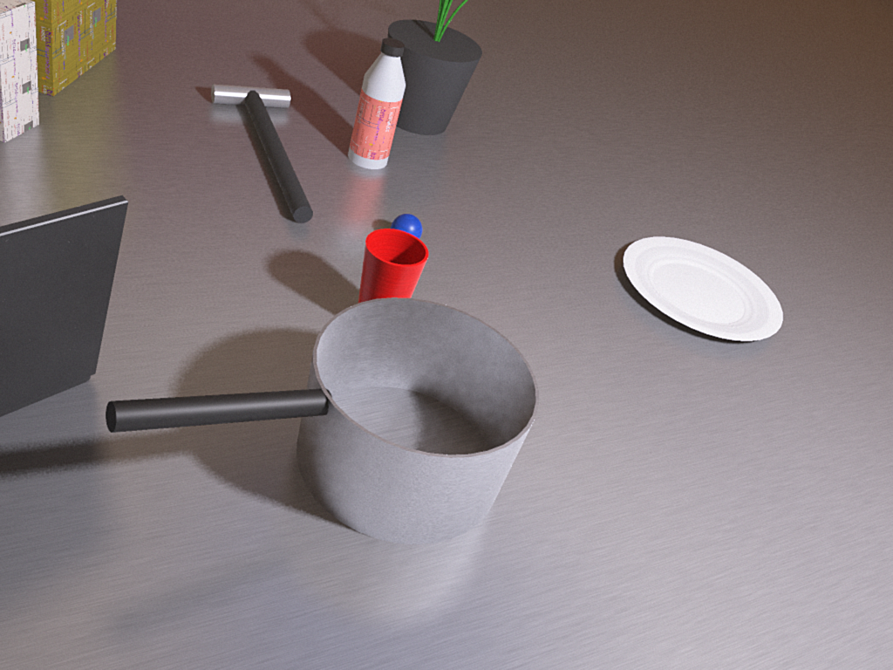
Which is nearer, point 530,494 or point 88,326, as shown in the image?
point 88,326

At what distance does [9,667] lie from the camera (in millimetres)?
589

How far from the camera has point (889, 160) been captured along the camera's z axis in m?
1.821

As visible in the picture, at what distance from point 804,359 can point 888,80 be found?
1515 mm

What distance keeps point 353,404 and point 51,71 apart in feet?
2.159

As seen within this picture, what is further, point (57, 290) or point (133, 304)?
point (133, 304)

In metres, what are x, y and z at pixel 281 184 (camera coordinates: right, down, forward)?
(-0.211, -0.192, 1.116)

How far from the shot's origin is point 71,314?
2.324 ft

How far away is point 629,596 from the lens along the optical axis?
0.770 metres

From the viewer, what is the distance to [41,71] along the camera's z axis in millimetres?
1147

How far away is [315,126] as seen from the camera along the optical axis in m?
1.292

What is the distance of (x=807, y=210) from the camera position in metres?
1.514

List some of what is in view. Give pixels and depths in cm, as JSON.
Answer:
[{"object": "pot", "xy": [399, 398], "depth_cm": 88.4}, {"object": "bottle", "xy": [378, 108], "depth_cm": 117.8}]

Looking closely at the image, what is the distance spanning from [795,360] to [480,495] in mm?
588

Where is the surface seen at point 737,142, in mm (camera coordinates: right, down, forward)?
(557, -368, 1676)

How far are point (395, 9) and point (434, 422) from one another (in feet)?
3.815

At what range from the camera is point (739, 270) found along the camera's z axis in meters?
1.254

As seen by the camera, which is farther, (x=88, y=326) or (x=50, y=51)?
(x=50, y=51)
